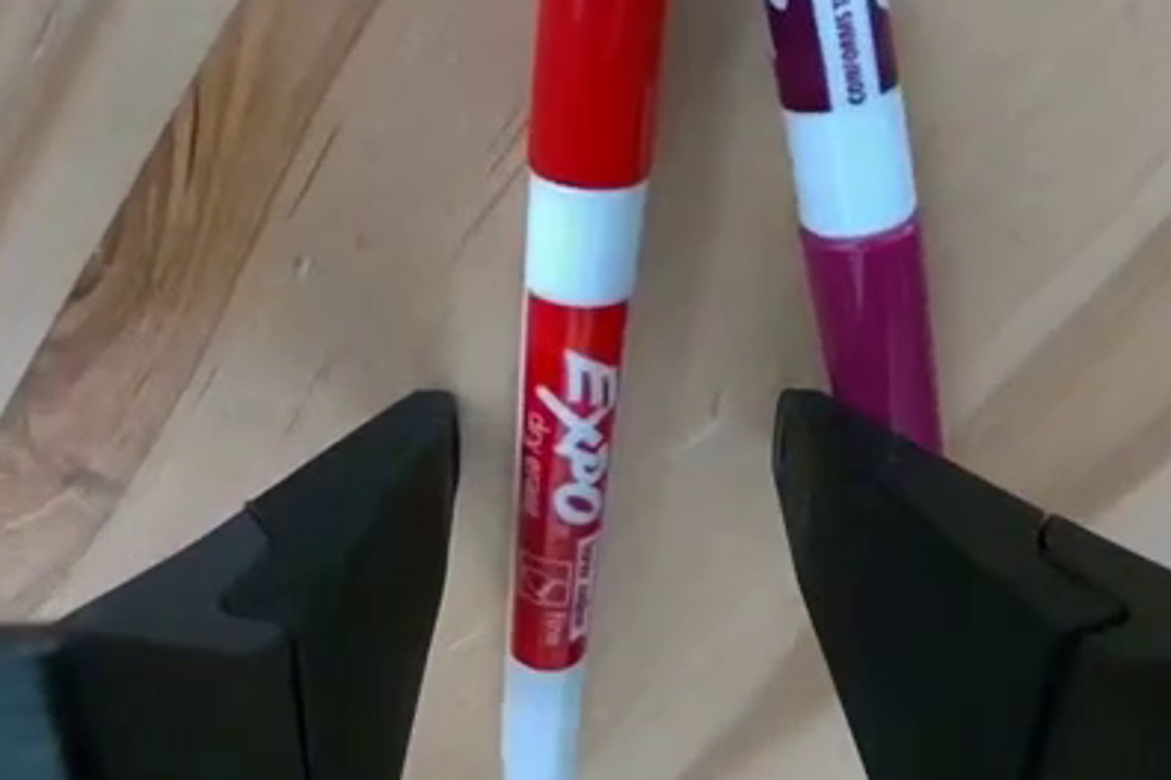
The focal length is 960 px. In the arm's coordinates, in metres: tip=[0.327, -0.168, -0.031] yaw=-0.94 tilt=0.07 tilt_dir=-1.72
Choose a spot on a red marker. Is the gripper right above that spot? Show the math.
Red marker: pixel (597, 217)
Where the gripper would land: (627, 432)
Gap right in the picture ≈ -0.006 m
Gap up in the picture ≈ 0.031 m
Picture right, in the arm's axes = (cos(yaw), sin(yaw)) = (cos(-0.94), sin(-0.94)) = (0.590, -0.808)
Picture up, in the arm's axes = (-sin(yaw), cos(yaw)) = (0.808, 0.590)
Move = gap right × picture right + gap up × picture up = -0.006 × (0.590, -0.808) + 0.031 × (0.808, 0.590) = (0.022, 0.023) m
New position = tip + move = (0.327, -0.168) + (0.022, 0.023) = (0.349, -0.145) m
Length of the move = √(0.022² + 0.023²) = 0.032 m
Lined up (within 0.02 m)? 0.032 ≥ 0.02, so no
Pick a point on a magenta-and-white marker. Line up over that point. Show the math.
Magenta-and-white marker: pixel (884, 384)
Where the gripper would land: (627, 432)
Gap right in the picture ≈ 0.024 m
Gap up in the picture ≈ 0.011 m
Picture right, in the arm's axes = (cos(yaw), sin(yaw)) = (cos(-0.94), sin(-0.94)) = (0.590, -0.808)
Picture up, in the arm's axes = (-sin(yaw), cos(yaw)) = (0.808, 0.590)
Move = gap right × picture right + gap up × picture up = 0.024 × (0.590, -0.808) + 0.011 × (0.808, 0.590) = (0.023, -0.013) m
New position = tip + move = (0.327, -0.168) + (0.023, -0.013) = (0.350, -0.181) m
Length of the move = √(0.023² + (-0.013)²) = 0.026 m
Already lined up (within 0.02 m)? 0.026 ≥ 0.02, so no
